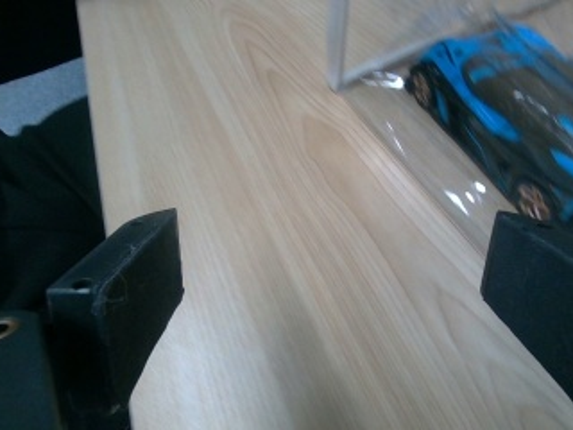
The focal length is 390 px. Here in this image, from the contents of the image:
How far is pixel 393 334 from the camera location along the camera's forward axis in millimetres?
147

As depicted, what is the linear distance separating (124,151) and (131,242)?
183 mm

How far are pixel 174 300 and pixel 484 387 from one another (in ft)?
0.355

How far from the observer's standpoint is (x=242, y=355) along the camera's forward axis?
0.152 metres

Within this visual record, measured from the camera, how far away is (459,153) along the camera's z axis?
0.643 feet

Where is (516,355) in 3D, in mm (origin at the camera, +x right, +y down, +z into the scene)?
(81, 50, 135)

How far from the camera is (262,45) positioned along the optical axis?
293mm

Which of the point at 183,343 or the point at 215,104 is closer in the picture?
the point at 183,343

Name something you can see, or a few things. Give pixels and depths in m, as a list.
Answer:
- toy car (532, 126): 0.163 m

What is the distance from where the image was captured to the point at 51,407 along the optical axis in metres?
0.047

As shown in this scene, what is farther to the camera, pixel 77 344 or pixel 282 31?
pixel 282 31

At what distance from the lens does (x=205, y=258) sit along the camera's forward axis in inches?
7.20

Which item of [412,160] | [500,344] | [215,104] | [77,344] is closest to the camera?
[77,344]

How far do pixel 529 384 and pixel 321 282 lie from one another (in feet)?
0.267

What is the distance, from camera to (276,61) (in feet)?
0.907

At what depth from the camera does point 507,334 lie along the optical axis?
0.139 meters

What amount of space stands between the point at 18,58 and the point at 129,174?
49.12 inches

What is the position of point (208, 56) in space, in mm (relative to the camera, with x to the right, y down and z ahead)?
(-59, -121, 297)
